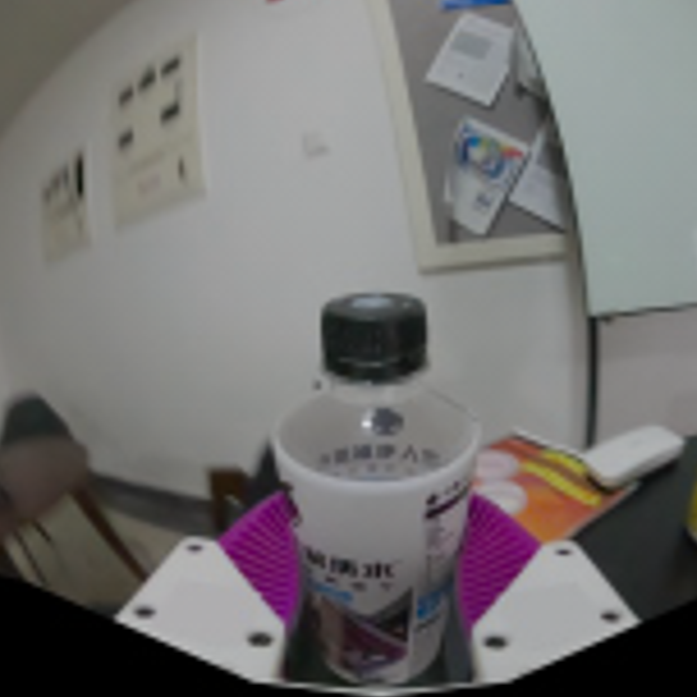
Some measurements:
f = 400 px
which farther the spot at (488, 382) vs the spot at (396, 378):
the spot at (488, 382)
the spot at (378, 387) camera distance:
0.100 m
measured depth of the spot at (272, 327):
1.351 m
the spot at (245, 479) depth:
0.905 m
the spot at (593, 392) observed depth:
0.775 m
